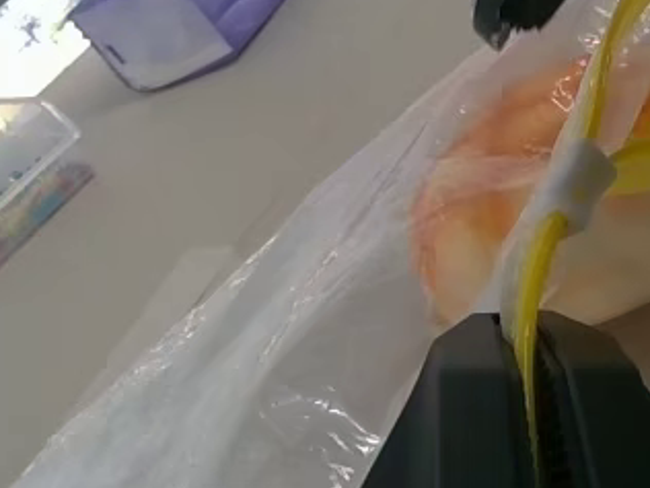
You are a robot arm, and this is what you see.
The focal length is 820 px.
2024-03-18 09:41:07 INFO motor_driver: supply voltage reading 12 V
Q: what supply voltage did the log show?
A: it showed 12 V
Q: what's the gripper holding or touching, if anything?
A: it seems to be gripping a yellow and whitish strip by the clear plastic.
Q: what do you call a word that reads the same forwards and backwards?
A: it's called a palindrome.
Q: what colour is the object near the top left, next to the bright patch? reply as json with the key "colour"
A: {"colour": "purple"}
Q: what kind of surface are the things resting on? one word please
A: table
Q: Find out if pixel (35, 303) is farther than 780 mm from the camera
Format: JSON
A: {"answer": false}
Q: Can you tell how far pixel (126, 21) is from the camera in millimeters? Format: JSON
A: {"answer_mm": 473}
Q: What distance separates the spot at pixel (535, 276) from the camera in millimeters? Format: JSON
A: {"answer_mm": 92}
